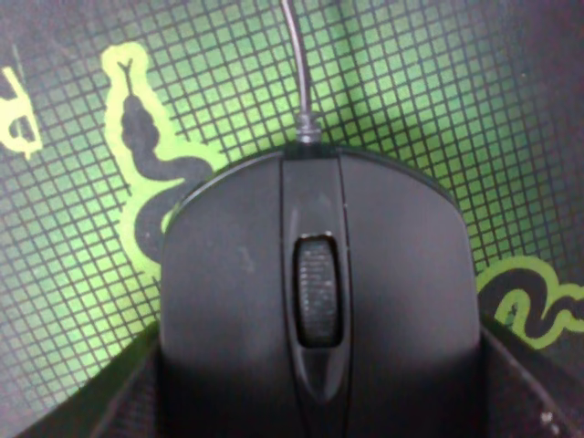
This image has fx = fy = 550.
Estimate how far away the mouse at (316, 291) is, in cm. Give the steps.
Physical span ≈ 6.0 cm
Edges: (161, 291), (475, 291)
Span in pixels = 475 - 161 = 314 px
Distance from the camera = focal length * physical span / span in pixels = 550 * 6.0 / 314 = 10.5 cm
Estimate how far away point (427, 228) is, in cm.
10.6
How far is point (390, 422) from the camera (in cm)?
10.0
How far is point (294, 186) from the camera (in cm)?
10.4
